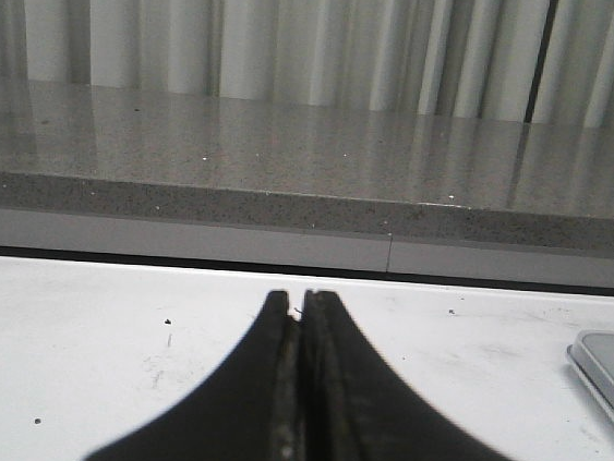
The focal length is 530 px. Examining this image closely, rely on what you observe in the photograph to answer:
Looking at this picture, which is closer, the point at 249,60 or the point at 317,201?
the point at 317,201

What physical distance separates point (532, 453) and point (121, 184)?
445 mm

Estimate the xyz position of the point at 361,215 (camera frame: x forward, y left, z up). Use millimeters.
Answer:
(577, -59, 17)

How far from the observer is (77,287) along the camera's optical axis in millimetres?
540

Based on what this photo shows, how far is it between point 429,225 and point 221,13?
72.6cm

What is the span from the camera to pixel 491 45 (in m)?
1.029

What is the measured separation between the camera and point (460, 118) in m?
1.108

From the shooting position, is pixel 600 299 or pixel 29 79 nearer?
pixel 600 299

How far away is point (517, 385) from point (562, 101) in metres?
0.914

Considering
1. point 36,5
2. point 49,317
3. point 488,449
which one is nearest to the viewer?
point 488,449

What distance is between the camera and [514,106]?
3.759 ft

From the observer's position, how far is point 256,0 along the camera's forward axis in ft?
3.425

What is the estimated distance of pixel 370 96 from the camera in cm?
110.3

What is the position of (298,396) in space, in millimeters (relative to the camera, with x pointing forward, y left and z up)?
(89, 1, -27)

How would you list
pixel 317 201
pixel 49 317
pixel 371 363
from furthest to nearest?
pixel 317 201 → pixel 49 317 → pixel 371 363

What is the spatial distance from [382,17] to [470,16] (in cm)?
17.1

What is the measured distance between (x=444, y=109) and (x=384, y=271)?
59.4cm

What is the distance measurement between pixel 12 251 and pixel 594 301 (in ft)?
2.122

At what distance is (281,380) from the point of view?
85 mm

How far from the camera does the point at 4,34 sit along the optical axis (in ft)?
3.543

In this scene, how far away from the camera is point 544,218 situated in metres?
0.575

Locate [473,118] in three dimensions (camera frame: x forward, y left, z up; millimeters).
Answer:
(1124, -353, 238)

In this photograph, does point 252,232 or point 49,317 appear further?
point 252,232
